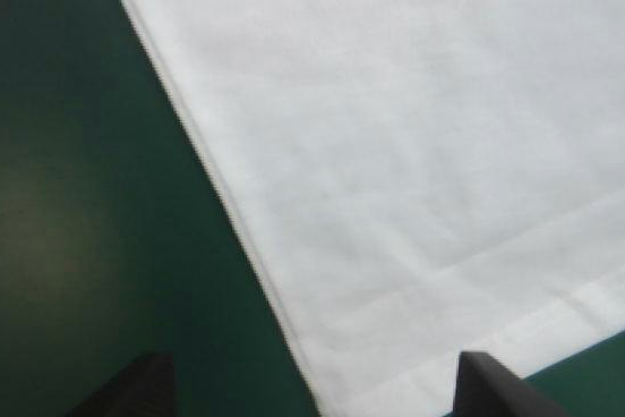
Image up/down needed from the gripper's centerline for the white cloth located at (443, 170) = up
the white cloth located at (443, 170) lateral side vs the fingertips = right
the white cloth located at (443, 170) forward distance from tips along the gripper's pointing direction (inches) = 3.6
